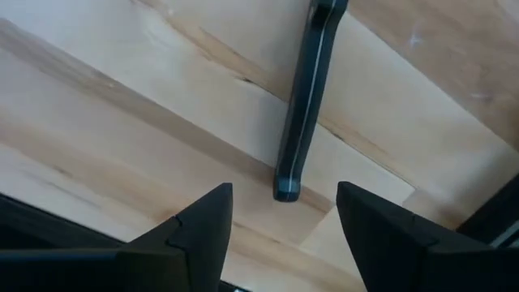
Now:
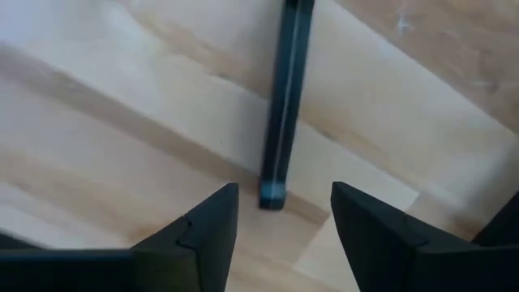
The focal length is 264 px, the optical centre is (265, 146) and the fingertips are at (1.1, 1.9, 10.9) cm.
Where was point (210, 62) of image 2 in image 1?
[238, 67]
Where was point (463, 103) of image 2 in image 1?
[460, 112]
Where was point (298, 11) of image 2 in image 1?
[325, 25]
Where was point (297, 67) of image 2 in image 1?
[320, 71]
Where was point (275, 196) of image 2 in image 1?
[293, 191]
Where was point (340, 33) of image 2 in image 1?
[358, 46]
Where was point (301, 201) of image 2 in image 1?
[312, 193]
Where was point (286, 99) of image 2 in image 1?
[309, 100]
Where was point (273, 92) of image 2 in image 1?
[293, 95]
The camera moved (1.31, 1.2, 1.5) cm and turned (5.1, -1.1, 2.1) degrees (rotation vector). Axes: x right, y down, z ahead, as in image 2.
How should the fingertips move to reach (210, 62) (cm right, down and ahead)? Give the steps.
Same point in image 1: (238, 67)
Lens distortion: small
Without the rotation = (238, 67) rotated by (-5.1, 1.1, -2.1) degrees = (241, 93)
Shift in x = 241 - 210 = 31 px
Pixels from centre = 241 - 265 = -24 px
Depth = (focal length · move right - pixels from centre · move ahead) / shift = (264 · 1.31 - (-24) · 1.5) / 31 = (345.84 - (-36)) / 31 = 381.84 / 31 = 12.3 cm
Right of the camera = (x - centre x) · depth / focal length = (210 - 265) · 12.3 / 264 = -2.6 cm
Down from the camera = (y - centre y) · depth / focal length = (62 - 146) · 12.3 / 264 = -3.9 cm
Offset = (right, down, depth) - fingertips = (-2.6, -3.9, 12.3) - (1.1, 1.9, 10.9) = (-3.7, -5.8, 1.4) cm
Would closing now pinch that exact spot? no
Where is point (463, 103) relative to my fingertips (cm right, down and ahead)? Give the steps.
Same point in image 1: (460, 112)
Lens distortion: small
Without the rotation = (460, 112) rotated by (-5.1, 1.1, -2.1) degrees = (465, 128)
Shift in y = 128 - 103 = 25 px
Pixels from centre = 128 - 146 = -18 px
Depth = (focal length · move down - pixels from centre · move ahead) / shift = (264 · 1.2 - (-18) · 1.5) / 25 = (316.8 - (-27)) / 25 = 343.8 / 25 = 13.8 cm
Right of the camera ≈ 10.5 cm
Down from the camera ≈ -2.3 cm
Offset = (right, down, depth) - fingertips = (10.5, -2.3, 13.8) - (1.1, 1.9, 10.9) = (9.4, -4.2, 2.9) cm
Would closing now pinch that exact spot? no
